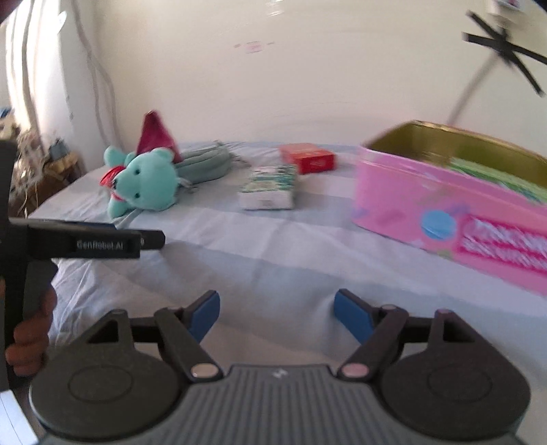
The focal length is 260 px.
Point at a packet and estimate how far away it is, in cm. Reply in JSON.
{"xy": [268, 188], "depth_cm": 25.3}
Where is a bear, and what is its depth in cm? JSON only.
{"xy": [144, 186], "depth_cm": 26.3}
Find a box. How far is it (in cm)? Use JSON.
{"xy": [307, 158], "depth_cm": 32.4}
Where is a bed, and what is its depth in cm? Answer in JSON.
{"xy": [273, 245], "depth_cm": 21.3}
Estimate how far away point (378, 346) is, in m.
0.067
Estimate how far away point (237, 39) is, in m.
0.399
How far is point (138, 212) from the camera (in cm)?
29.0
